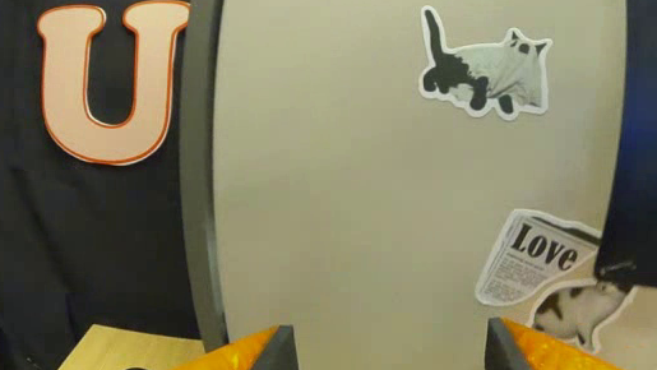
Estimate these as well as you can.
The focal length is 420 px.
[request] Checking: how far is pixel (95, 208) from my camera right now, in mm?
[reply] 604 millimetres
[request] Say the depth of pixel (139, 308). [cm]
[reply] 66.6 centimetres
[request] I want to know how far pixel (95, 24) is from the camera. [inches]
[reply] 21.0 inches
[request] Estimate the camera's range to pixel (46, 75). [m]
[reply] 0.536 metres
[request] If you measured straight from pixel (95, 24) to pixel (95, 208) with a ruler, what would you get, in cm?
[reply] 33.5 centimetres
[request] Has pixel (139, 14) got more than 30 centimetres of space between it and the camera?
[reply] yes
